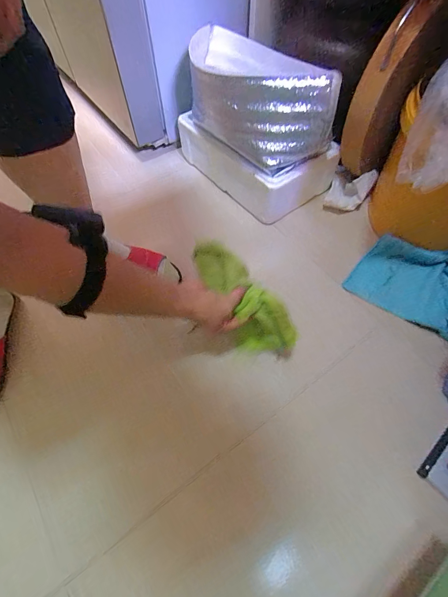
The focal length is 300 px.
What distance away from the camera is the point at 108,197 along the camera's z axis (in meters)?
0.79

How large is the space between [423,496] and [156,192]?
0.81 meters

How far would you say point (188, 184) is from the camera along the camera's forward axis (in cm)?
77.9

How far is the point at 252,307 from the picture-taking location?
0.44 m

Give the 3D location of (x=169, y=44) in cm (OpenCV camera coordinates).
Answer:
(-11.1, -52.3, 62.5)

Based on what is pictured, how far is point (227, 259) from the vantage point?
1.541ft

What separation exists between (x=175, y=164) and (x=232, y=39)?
0.931ft

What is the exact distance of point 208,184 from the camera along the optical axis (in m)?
0.76

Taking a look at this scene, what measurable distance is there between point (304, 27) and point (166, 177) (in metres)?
0.43

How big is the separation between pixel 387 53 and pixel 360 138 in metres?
0.13

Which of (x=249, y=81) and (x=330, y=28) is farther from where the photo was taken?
(x=330, y=28)

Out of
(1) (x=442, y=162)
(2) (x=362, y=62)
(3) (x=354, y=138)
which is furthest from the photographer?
(3) (x=354, y=138)

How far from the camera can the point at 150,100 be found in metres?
0.68

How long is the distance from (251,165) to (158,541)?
667mm

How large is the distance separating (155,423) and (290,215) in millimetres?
531

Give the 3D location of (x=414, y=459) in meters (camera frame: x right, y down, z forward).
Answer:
(0.277, 0.234, 0.441)

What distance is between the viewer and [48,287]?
0.26 metres

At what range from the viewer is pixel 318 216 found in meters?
0.70

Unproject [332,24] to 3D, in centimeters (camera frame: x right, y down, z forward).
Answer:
(20.7, -52.3, 58.0)

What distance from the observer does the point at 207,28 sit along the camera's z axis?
2.036 ft

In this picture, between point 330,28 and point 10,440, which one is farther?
point 330,28

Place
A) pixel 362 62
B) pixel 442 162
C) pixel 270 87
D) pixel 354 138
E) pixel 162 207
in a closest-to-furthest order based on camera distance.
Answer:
pixel 442 162 < pixel 270 87 < pixel 362 62 < pixel 354 138 < pixel 162 207
